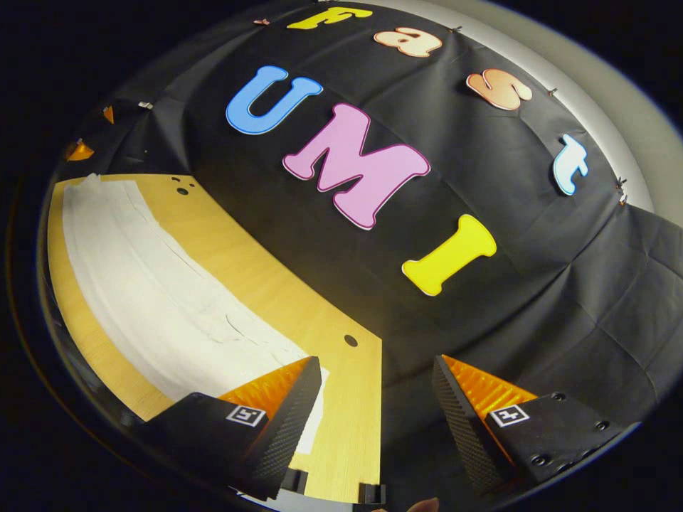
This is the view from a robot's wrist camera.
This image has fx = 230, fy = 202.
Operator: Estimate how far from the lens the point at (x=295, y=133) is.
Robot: 61.0cm
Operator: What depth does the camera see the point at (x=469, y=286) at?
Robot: 63.2cm
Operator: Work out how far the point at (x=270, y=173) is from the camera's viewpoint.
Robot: 69.6cm
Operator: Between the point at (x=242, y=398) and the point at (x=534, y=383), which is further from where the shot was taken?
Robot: the point at (x=534, y=383)
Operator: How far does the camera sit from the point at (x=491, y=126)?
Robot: 45.1cm
